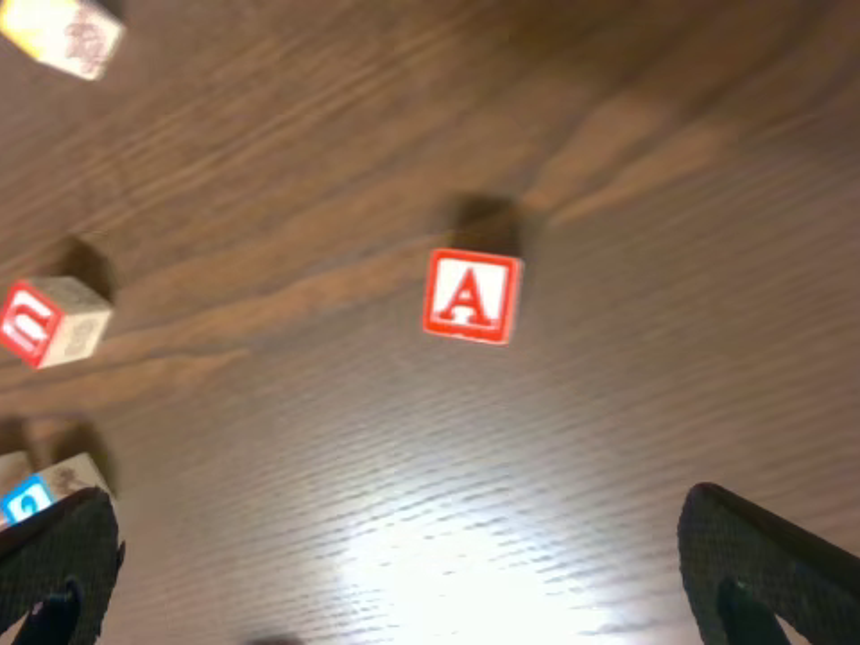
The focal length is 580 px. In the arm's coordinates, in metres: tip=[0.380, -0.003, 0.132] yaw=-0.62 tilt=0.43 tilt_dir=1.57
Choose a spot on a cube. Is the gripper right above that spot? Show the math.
Cube: pixel (54, 314)
Going straight down, the gripper lands at: (484, 380)
Error right in the picture ≈ -0.181 m
Error up in the picture ≈ 0.023 m
Picture right, in the arm's axes = (cos(yaw), sin(yaw)) = (cos(-0.62), sin(-0.62)) = (0.814, -0.581)
Picture up, in the arm's axes = (-sin(yaw), cos(yaw)) = (0.581, 0.814)
Move = error right × picture right + error up × picture up = -0.181 × (0.814, -0.581) + 0.023 × (0.581, 0.814) = (-0.134, 0.124) m
Goal = tip + move = (0.380, -0.003) + (-0.134, 0.124) = (0.246, 0.121) m
Distance to move = √((-0.134)² + 0.124²) = 0.183 m
Lined up (within 0.02 m)? 0.183 ≥ 0.02, so no
